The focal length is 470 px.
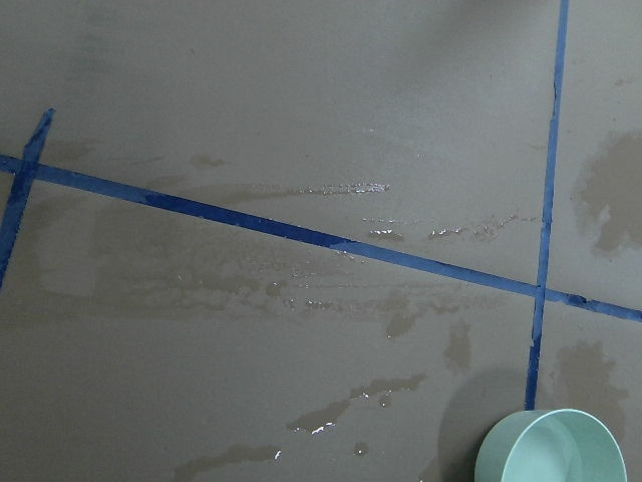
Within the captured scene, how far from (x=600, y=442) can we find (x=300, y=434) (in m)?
0.234

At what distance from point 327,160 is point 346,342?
0.135 meters

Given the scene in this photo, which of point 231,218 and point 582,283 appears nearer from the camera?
point 231,218

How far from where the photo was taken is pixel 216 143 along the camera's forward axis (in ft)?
1.055

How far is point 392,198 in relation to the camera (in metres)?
0.362

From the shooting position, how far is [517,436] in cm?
33.0

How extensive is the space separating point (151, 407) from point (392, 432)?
0.556 ft

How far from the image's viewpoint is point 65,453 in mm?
273

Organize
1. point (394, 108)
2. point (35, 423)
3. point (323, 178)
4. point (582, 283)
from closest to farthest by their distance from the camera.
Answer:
point (35, 423)
point (323, 178)
point (394, 108)
point (582, 283)

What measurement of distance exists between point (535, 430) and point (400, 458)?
11.6 centimetres

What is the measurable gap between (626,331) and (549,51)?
26.8 cm

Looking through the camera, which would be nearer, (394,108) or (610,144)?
(394,108)

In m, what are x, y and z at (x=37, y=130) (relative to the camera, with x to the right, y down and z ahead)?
(-0.175, -0.070, 0.286)

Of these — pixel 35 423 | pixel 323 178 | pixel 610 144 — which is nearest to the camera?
pixel 35 423

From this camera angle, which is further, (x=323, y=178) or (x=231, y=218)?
(x=323, y=178)

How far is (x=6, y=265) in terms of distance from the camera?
0.897 ft

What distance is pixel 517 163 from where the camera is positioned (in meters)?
0.405

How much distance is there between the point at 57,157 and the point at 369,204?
0.212 meters

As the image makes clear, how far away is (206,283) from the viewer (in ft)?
1.015

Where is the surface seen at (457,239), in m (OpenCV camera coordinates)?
(0.110, -0.003, 0.377)

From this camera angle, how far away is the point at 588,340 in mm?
410

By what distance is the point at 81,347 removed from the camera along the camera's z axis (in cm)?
28.2

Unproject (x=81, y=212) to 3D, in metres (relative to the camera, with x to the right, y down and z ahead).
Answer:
(-0.149, -0.019, 0.290)
